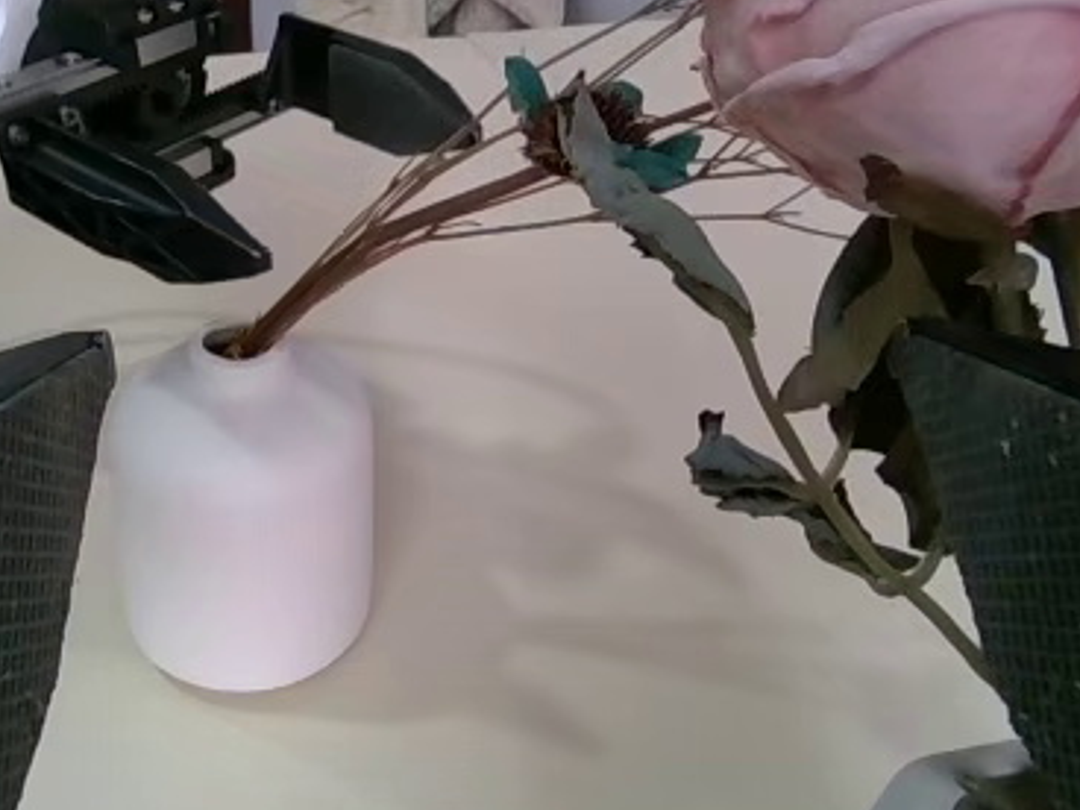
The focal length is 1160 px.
[request] Quick check: the tall vase at (239,459) wider than 5.3 centimeters?
[reply] yep
[request] Checking: how far is the tall vase at (239,459) from my camera right now? In centimetres, please. Just the number.
[reply] 30.3
